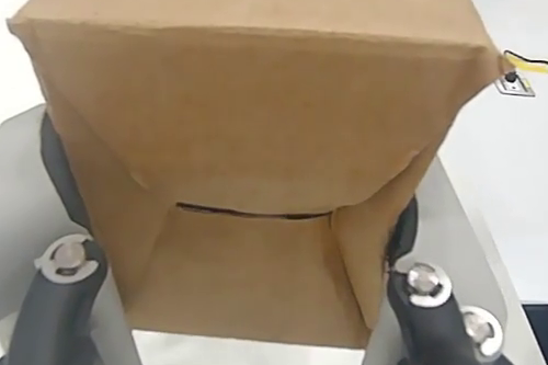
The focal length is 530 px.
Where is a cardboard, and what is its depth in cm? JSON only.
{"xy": [253, 80], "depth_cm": 8.2}
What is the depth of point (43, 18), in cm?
8.0
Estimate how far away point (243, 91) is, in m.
0.084
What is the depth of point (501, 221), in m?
1.280
